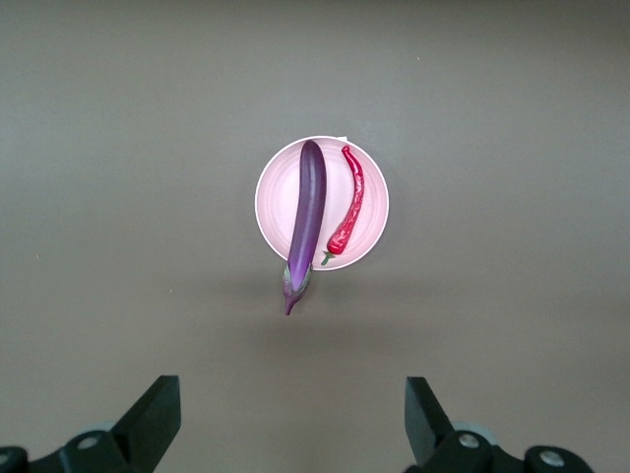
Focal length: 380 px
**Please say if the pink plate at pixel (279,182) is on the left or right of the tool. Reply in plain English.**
Compared with the jaws, the pink plate at pixel (279,182) is off to the left.

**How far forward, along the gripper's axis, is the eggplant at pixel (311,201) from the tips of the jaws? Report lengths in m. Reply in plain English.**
The fingertips would come level with the eggplant at pixel (311,201) after a forward move of 0.379 m.

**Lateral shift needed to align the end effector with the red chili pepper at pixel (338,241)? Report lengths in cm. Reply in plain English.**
Seen from the wrist camera, the red chili pepper at pixel (338,241) is offset from the fingertips by 4.0 cm right.

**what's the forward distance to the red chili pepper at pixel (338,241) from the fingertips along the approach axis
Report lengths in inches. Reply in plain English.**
Looking down the gripper's axis, the fingertips are behind the red chili pepper at pixel (338,241) by 16.2 in.

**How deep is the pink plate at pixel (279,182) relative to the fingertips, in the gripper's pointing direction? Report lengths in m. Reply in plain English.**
In the gripper's forward direction, the gap from the tips to the pink plate at pixel (279,182) measures 0.423 m.

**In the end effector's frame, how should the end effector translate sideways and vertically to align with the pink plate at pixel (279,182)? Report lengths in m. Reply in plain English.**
To center the pink plate at pixel (279,182) on the tool axis, the gripper moves 0.049 m left and 0.113 m up.

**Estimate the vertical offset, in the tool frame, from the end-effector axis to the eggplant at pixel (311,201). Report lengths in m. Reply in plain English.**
The up/down offset of the eggplant at pixel (311,201) from the tool axis, in the end effector's frame, is 0.084 m up.

